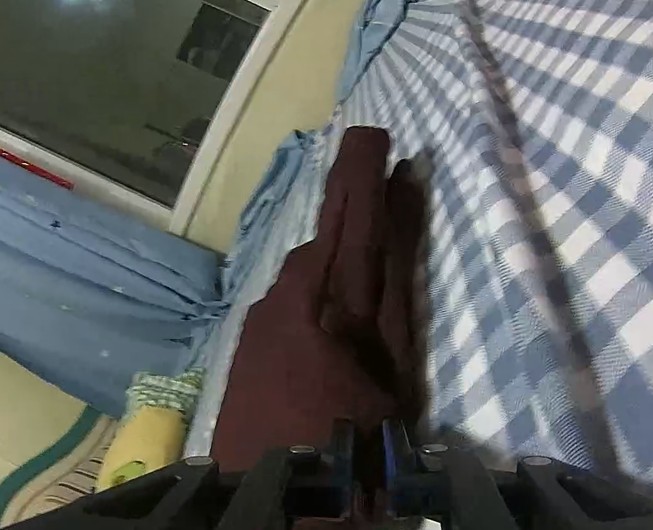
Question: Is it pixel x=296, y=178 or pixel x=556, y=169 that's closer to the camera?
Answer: pixel x=556, y=169

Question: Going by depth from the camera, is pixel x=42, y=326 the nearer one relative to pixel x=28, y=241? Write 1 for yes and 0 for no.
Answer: 0

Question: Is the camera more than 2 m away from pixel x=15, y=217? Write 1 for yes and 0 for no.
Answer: 0

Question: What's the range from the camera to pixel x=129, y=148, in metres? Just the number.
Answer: 1.6

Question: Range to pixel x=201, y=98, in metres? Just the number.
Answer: 1.5

